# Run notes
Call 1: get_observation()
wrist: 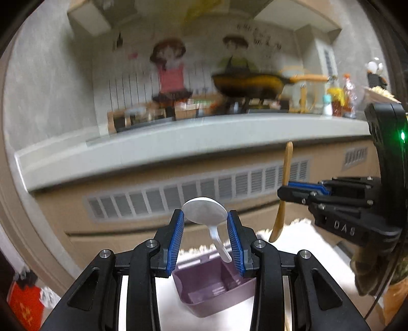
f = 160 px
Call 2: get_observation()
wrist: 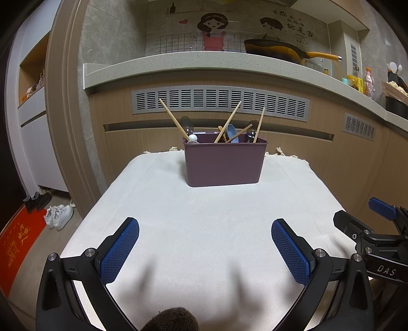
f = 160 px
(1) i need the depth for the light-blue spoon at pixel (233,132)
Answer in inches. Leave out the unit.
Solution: 14.6
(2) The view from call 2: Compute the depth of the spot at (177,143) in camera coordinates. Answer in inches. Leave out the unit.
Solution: 19.8
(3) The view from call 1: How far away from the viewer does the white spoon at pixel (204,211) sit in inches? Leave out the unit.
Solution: 5.1
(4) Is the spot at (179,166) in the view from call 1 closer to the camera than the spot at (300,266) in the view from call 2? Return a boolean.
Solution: False
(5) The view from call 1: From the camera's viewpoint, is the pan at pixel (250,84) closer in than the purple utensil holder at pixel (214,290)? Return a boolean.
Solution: False
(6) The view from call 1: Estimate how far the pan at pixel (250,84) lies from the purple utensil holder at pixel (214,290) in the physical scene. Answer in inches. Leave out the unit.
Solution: 23.0
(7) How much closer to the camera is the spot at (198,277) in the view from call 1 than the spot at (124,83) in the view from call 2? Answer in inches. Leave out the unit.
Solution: 6.1
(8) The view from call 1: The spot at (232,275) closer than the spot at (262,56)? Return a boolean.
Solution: True
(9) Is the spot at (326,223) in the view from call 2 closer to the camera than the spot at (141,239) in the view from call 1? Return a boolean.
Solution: True
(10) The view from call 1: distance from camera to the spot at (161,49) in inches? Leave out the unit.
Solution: 24.5
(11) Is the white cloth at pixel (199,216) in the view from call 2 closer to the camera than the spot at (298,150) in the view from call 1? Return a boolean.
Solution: True
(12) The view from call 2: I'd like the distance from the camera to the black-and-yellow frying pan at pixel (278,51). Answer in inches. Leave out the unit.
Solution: 18.0
